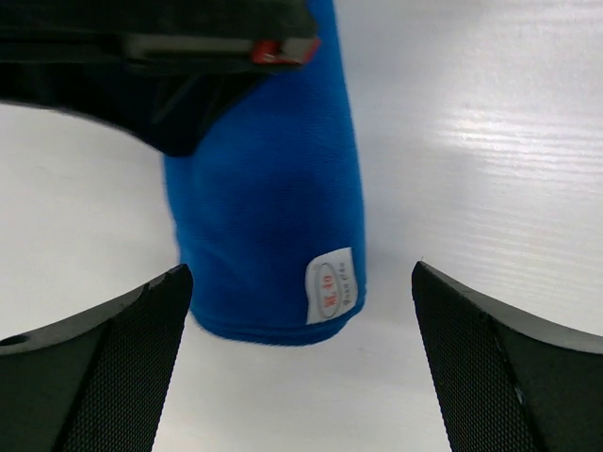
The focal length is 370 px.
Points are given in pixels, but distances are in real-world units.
* **the spot at x=546, y=367 distance from the spot at x=92, y=88:** 12.8 centimeters.
* **distance from the spot at x=211, y=385 to the spot at x=132, y=329:** 16.1 centimeters.
* **the spot at x=546, y=367 range from camera:** 7.0 centimeters.
* **the spot at x=92, y=88/the spot at x=36, y=389 farther from lens:** The spot at x=92, y=88.
* **the spot at x=297, y=169 camera distance:** 14.2 centimeters.
* **the spot at x=211, y=385 z distance from camera:** 24.3 centimeters.
